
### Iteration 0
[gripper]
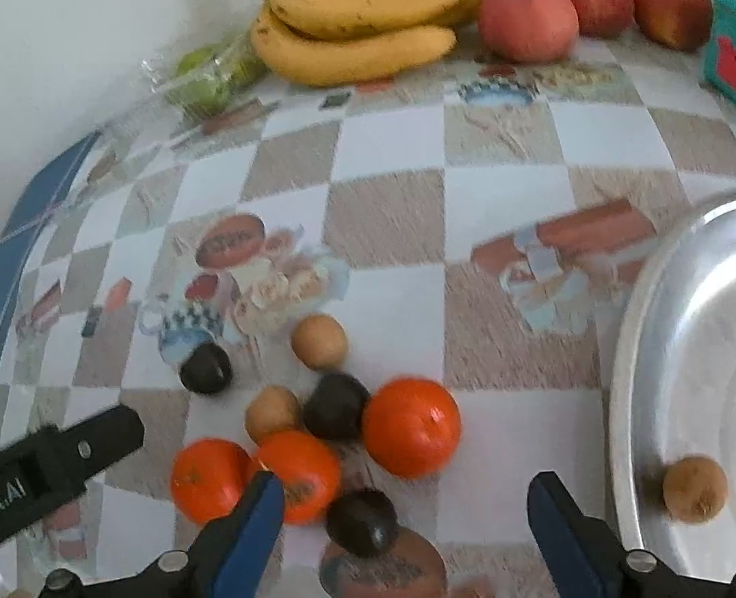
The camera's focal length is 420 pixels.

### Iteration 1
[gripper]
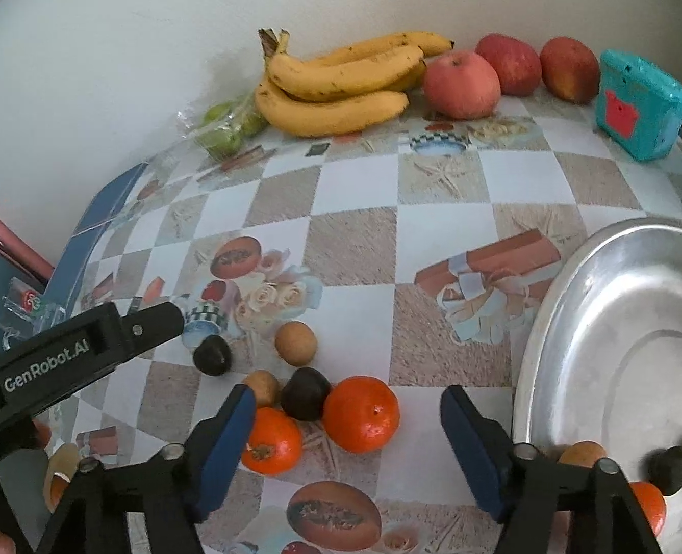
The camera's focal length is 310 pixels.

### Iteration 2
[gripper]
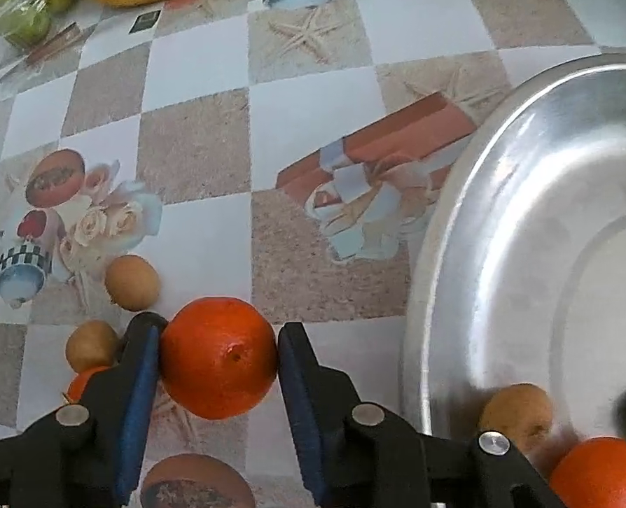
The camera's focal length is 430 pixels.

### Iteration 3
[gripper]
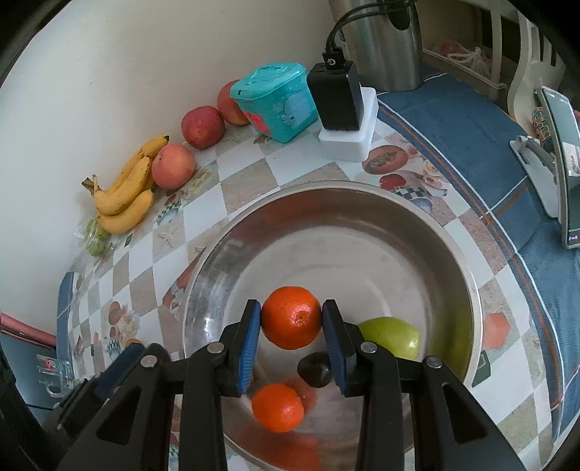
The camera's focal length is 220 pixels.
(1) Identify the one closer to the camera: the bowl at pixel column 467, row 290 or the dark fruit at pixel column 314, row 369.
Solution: The bowl
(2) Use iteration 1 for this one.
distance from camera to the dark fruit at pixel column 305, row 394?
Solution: 5.8 in
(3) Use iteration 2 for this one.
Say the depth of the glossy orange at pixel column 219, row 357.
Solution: 4.4 in
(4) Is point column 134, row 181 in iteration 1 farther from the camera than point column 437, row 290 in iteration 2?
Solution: Yes
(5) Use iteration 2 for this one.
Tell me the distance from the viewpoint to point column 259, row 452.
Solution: 6.2 in
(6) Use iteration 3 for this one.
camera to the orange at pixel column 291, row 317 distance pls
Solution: 4.4 in
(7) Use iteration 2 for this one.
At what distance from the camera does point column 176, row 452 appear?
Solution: 6.4 in
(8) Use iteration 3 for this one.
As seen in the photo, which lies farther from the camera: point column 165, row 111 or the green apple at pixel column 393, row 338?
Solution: Point column 165, row 111
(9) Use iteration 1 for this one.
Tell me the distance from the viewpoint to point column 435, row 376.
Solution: 6.0 in
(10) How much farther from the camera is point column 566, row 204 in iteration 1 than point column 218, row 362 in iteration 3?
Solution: 4.1 in
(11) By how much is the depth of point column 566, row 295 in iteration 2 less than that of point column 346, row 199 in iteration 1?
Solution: 3.3 in
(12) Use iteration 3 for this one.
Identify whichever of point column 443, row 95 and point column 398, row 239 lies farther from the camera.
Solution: Point column 443, row 95
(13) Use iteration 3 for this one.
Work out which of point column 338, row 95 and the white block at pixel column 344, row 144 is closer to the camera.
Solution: Point column 338, row 95
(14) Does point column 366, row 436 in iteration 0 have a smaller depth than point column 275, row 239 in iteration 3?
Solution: Yes
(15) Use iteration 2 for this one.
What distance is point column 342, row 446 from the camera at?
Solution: 3.1 in
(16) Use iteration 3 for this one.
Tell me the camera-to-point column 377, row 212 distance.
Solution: 6.4 in
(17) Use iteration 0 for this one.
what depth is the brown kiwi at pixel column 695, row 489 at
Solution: 3.9 in
